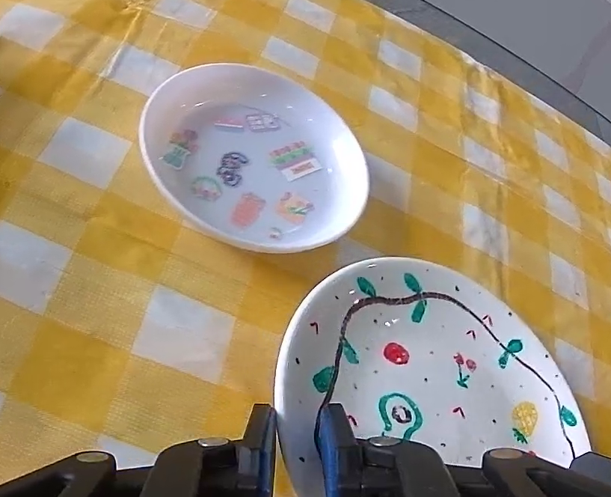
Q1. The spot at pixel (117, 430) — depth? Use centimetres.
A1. 15.6

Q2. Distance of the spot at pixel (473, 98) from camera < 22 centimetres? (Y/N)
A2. N

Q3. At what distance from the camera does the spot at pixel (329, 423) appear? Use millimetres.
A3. 129

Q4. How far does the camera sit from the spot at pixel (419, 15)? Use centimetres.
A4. 125.7

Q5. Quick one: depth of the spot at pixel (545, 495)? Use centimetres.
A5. 7.7

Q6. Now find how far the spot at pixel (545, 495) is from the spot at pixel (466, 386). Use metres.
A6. 0.121

